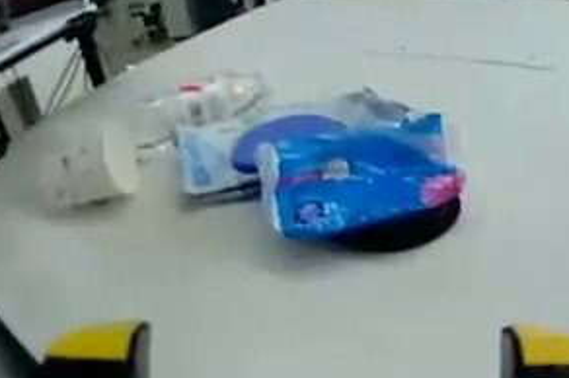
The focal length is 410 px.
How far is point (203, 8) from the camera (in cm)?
365.1
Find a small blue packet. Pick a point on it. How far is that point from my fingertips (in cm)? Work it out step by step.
Where the fingertips would meet: at (351, 318), depth ~ 12.8 cm
Small blue packet: at (332, 184), depth ~ 27.2 cm
Forward = object depth - fingertip depth = 27.2 - 12.8 = 14.4 cm
Right of the fingertips ~ -0.1 cm
Down from the fingertips ~ -3.4 cm
Straight-line distance = sqrt(forward**2 + right**2 + down**2) = sqrt(14.4**2 + (-0.1)**2 + (-3.4)**2) = 14.8 cm
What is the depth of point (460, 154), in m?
0.347
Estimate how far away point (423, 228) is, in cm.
26.0
